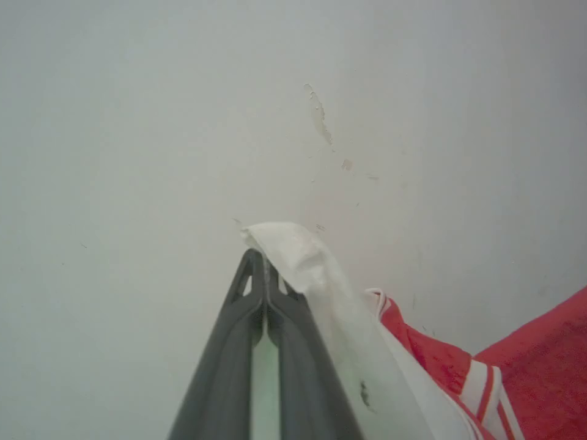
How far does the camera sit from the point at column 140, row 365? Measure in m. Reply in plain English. Along the camera's viewing axis, the point at column 140, row 365 is 0.388 meters out.
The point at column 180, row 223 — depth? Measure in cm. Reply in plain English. Seen from the camera, the point at column 180, row 223 lies at a depth of 39.2 centimeters.
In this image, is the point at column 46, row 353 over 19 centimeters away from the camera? Yes.
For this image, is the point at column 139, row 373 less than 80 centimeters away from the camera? Yes.
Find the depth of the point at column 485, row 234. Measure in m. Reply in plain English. From the viewpoint of this photo, the point at column 485, row 234 is 0.497 meters away.
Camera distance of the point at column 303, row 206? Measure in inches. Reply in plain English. The estimated depth of the point at column 303, row 206 from the camera is 16.9 inches.
